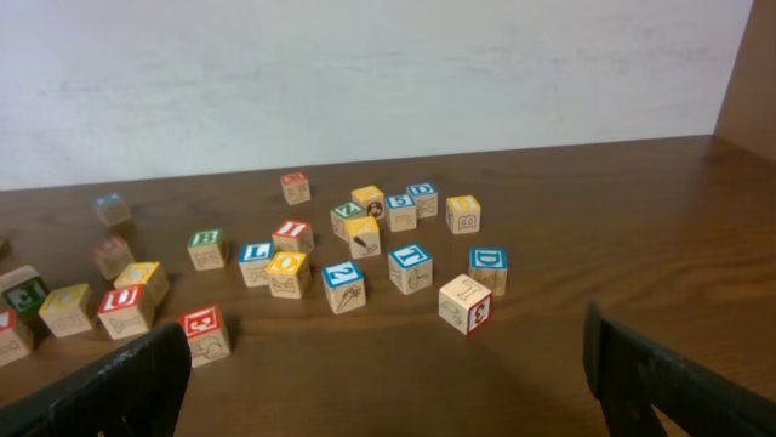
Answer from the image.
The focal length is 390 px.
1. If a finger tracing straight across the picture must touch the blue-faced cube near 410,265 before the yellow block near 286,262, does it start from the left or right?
Right.
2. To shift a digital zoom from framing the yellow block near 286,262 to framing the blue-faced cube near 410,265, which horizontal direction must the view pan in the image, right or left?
Right.
